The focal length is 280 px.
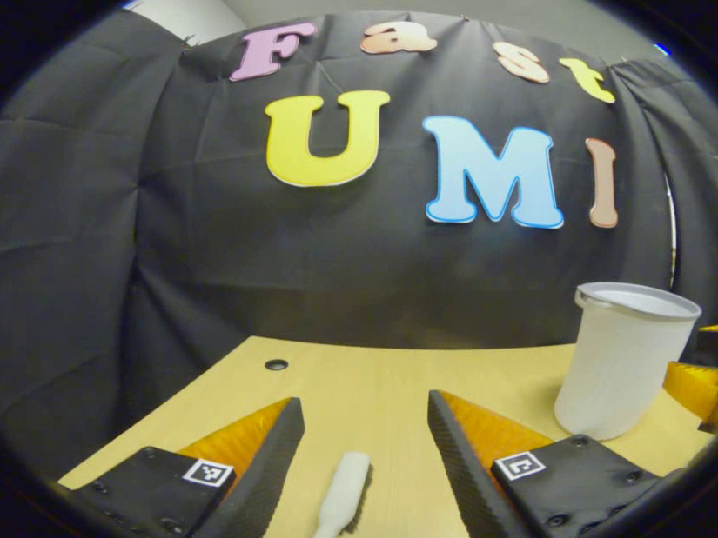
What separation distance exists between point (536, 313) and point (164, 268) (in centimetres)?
98.6

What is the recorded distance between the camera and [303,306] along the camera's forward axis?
615mm

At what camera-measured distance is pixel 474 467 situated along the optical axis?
0.202 ft

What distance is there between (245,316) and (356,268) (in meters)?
0.306

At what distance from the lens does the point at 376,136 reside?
53.9 centimetres

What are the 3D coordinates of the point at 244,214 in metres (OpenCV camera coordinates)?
(-0.264, -0.144, 0.585)

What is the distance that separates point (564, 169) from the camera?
0.507 meters

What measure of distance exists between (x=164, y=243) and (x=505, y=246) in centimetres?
85.1

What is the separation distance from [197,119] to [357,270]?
643 mm

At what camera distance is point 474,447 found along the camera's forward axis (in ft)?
0.247

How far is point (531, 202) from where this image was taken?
53.0cm

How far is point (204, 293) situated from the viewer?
2.033 ft

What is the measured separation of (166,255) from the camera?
607mm

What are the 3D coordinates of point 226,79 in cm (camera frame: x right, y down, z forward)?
(-37.5, -61.3, 53.3)

